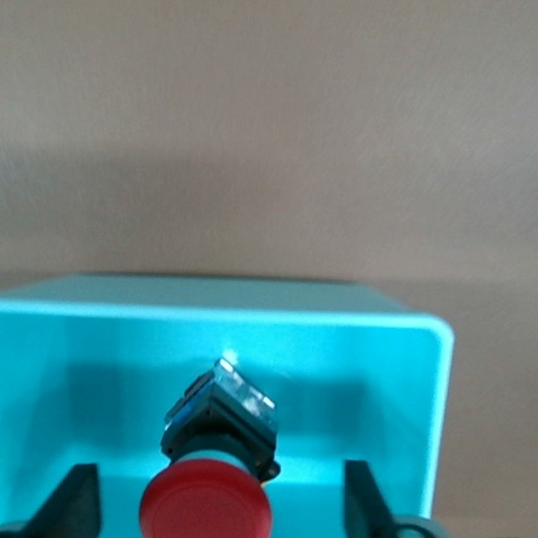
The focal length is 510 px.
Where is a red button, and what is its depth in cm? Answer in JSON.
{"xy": [205, 512], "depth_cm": 13.6}
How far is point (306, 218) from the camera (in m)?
0.196
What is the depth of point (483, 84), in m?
0.184
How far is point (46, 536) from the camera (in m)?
0.116
